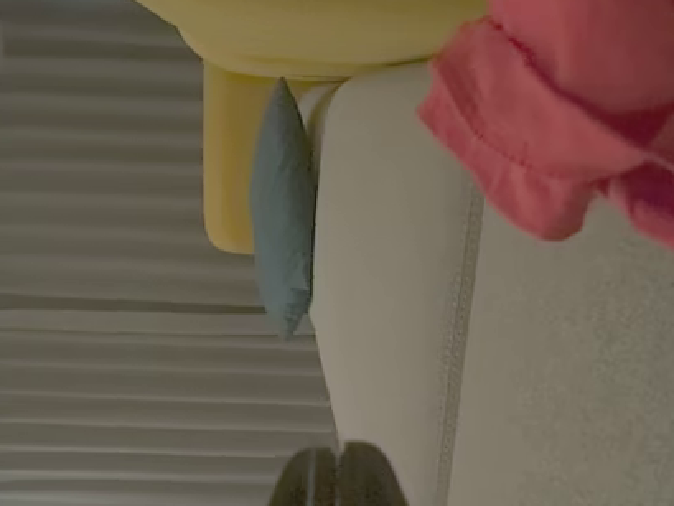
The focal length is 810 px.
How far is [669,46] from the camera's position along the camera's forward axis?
0.425 feet

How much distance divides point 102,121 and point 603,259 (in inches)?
144.83

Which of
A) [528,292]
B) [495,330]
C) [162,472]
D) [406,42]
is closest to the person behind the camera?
[528,292]

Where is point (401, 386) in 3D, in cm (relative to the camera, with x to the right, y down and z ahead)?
(5.8, 12.0, 72.8)

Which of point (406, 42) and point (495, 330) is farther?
point (406, 42)

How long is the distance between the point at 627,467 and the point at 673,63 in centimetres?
13.7

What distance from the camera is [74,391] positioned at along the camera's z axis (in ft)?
12.883

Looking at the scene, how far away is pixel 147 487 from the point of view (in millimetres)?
4062

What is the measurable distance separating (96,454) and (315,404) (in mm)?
1146

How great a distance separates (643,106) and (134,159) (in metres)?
3.770

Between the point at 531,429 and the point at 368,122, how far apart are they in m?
0.792

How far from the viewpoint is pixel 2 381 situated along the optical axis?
153.06 inches

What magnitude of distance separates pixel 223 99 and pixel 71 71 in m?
1.135

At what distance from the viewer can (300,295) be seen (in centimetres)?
178.4

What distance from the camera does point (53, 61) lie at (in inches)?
143.78

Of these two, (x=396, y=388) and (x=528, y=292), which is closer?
(x=528, y=292)

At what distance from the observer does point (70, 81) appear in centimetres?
367.3

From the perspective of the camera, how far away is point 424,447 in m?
0.684

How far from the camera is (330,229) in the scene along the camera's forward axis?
52.97 inches

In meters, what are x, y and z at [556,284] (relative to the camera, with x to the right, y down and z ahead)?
(0.078, 0.012, 0.293)

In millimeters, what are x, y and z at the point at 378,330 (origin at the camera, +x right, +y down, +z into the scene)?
(41, 77, 810)

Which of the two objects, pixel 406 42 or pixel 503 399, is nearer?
pixel 503 399

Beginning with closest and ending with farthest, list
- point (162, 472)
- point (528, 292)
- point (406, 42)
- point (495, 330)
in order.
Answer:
1. point (528, 292)
2. point (495, 330)
3. point (406, 42)
4. point (162, 472)
